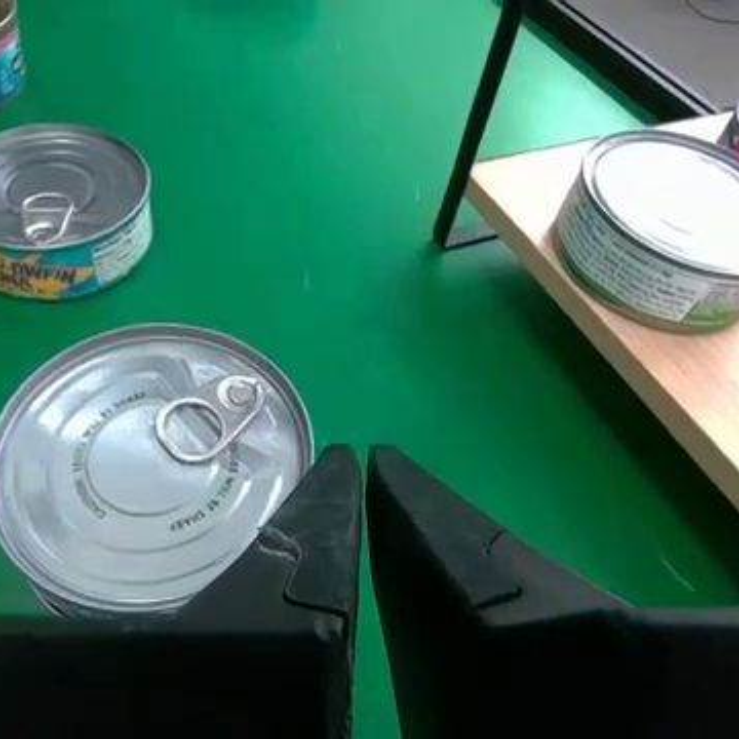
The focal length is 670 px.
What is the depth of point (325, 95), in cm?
41.7
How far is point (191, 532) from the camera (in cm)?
16.8
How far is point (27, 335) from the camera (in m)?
0.28
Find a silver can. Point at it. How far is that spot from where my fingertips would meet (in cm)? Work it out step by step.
Where the fingertips would meet: pixel (375, 478), depth ≈ 10.9 cm
Silver can: pixel (152, 448), depth ≈ 18.2 cm
Ahead = object depth − fingertip depth = 18.2 − 10.9 = 7.3 cm
Right of the fingertips ≈ -5.3 cm
Down from the fingertips ≈ 0.4 cm
Straight-line distance = √(ahead² + right² + down²) = √(7.3² + (-5.3)² + 0.4²) = 9.0 cm
